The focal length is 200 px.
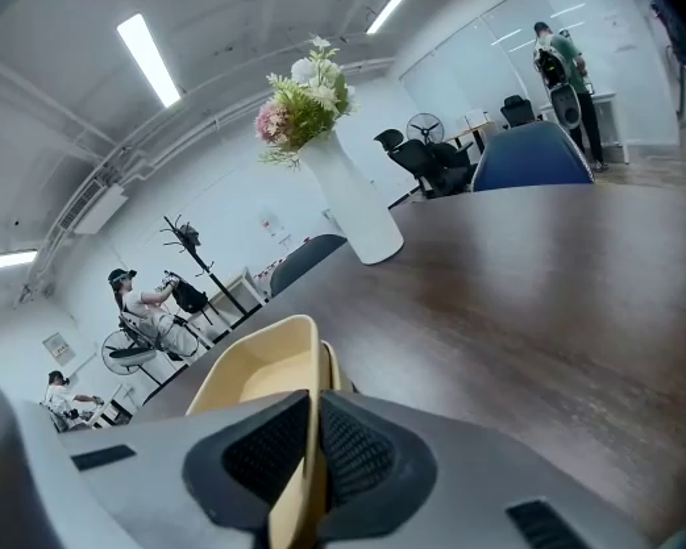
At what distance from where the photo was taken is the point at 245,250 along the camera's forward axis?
2.85 metres

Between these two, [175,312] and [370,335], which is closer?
[370,335]

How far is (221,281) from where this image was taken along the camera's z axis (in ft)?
9.04

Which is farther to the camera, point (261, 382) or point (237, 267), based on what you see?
point (237, 267)

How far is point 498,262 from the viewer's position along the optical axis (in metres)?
0.20

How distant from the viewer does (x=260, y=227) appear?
9.481 ft

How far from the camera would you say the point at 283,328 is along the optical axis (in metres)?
0.15

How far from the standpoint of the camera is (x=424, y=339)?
172mm

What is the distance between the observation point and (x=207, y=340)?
2067 millimetres

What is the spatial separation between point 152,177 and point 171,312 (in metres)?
2.21

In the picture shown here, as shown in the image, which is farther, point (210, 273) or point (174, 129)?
point (174, 129)

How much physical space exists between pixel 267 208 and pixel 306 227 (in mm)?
671

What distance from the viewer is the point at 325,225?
326.2 cm

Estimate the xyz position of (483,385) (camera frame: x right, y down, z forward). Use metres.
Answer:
(0.098, 0.072, 0.110)

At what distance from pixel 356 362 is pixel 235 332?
430 millimetres

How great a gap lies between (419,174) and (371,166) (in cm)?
203.0

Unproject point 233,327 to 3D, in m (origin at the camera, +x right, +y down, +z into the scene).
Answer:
(-1.843, 0.880, 2.976)
